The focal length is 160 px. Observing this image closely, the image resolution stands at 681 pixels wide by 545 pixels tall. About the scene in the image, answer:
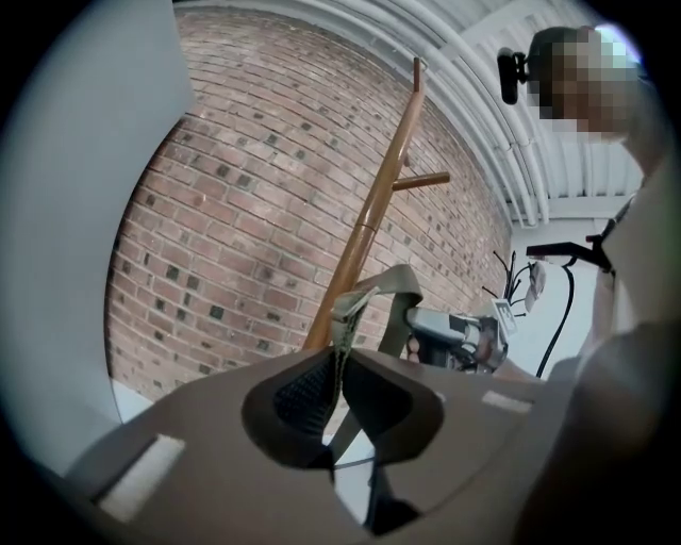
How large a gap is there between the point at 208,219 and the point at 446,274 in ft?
3.558

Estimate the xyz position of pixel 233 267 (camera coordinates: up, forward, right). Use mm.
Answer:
(10, 430, -316)

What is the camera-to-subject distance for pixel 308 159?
0.473m

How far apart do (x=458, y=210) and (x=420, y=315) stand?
98.7cm

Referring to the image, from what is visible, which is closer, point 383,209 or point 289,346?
point 383,209

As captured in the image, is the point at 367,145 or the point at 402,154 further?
the point at 367,145

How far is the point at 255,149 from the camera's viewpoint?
407mm

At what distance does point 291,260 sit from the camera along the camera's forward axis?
19.39 inches

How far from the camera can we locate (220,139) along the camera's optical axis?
1.172ft

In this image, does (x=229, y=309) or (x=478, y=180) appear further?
(x=478, y=180)

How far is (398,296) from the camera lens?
190mm

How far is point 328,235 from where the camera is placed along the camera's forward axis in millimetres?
529

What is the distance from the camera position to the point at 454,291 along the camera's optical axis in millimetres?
853

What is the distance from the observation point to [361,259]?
0.202m

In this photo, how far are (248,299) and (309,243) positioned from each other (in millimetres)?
262

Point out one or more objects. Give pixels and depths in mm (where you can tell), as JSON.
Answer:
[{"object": "olive strap", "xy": [346, 320]}, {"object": "pole", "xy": [367, 225], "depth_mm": 200}]

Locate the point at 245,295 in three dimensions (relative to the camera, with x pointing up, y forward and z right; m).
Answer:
(-0.075, 0.450, -0.289)

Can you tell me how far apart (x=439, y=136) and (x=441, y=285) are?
3.032ft
